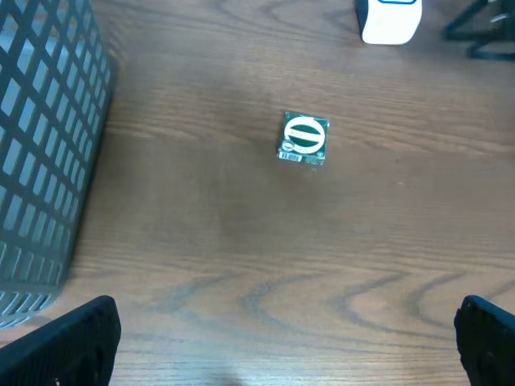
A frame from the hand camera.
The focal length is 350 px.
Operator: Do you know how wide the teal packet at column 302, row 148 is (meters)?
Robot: Approximately 0.061 metres
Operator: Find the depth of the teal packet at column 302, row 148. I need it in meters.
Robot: Approximately 0.476 metres
